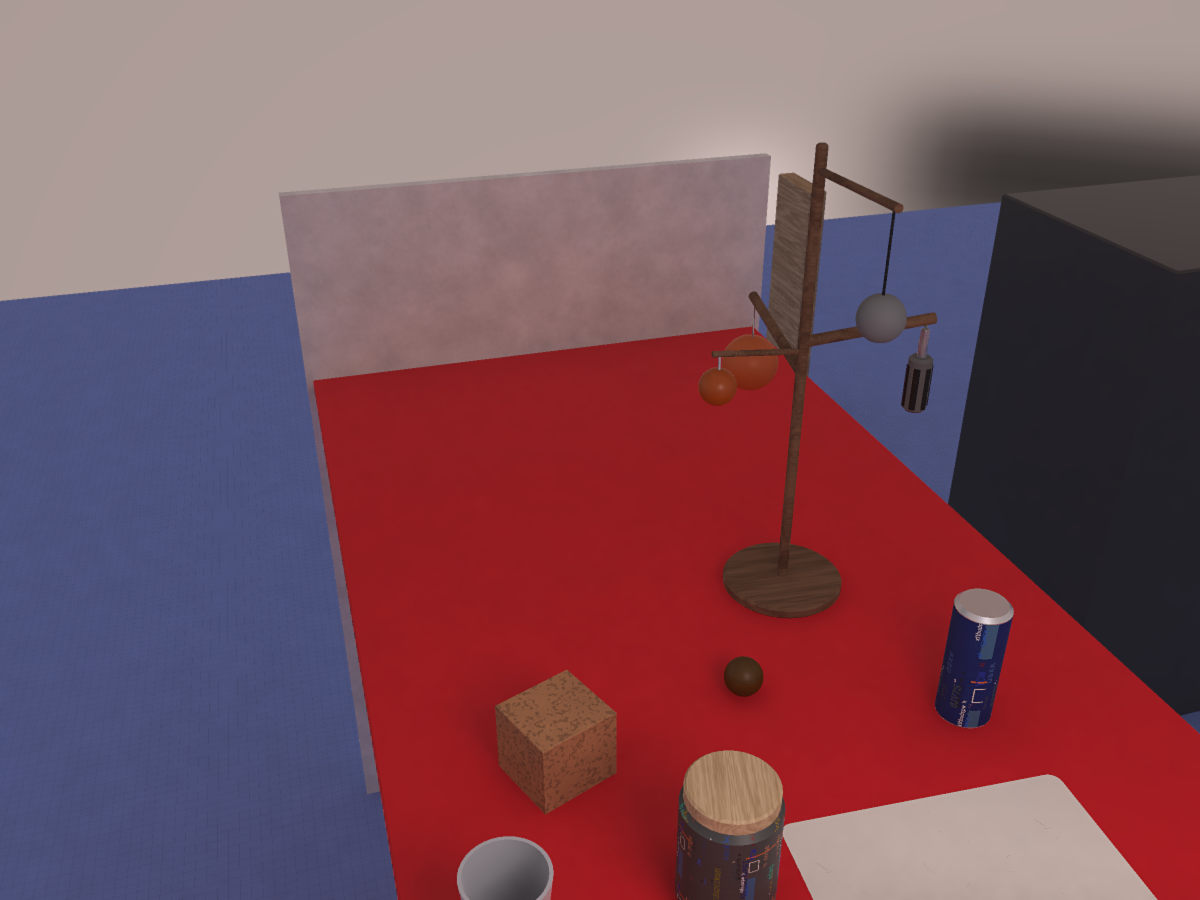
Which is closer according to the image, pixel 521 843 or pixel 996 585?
pixel 521 843

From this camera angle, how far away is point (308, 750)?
2306 mm

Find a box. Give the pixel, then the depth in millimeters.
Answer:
(556, 740), 946 millimeters

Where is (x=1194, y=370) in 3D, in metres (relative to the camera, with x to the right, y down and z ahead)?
(1.036, -0.139, 1.910)

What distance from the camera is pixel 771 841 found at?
0.82 m

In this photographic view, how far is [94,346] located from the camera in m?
4.17

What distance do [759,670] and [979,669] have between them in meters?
0.21

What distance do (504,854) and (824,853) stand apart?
0.28 metres

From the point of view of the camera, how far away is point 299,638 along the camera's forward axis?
263.1cm

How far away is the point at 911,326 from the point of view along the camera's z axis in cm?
113.3

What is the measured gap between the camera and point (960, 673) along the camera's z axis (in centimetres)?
103.3

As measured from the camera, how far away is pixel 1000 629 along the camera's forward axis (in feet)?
3.28

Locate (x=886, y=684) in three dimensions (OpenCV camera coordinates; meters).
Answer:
(0.293, 0.239, 1.119)

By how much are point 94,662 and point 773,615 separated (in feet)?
6.38

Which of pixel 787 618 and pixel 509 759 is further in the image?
pixel 787 618

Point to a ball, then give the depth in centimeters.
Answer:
[743, 676], 108.1 centimeters

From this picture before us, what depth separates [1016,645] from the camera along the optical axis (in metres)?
1.17

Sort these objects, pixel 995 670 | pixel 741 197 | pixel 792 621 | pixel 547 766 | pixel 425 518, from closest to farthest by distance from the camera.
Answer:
1. pixel 547 766
2. pixel 995 670
3. pixel 792 621
4. pixel 425 518
5. pixel 741 197
